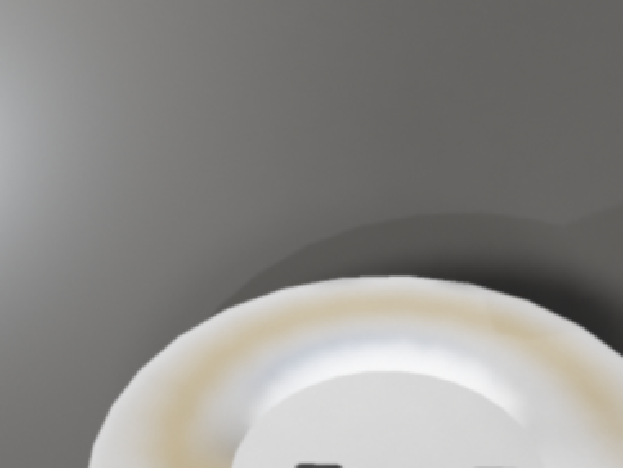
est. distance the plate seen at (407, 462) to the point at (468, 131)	8.5 cm
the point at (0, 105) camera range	17.7 cm
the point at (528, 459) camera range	20.1 cm
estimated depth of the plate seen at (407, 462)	20.4 cm
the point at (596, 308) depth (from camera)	18.6 cm
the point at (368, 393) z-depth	19.6 cm
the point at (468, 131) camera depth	17.1 cm
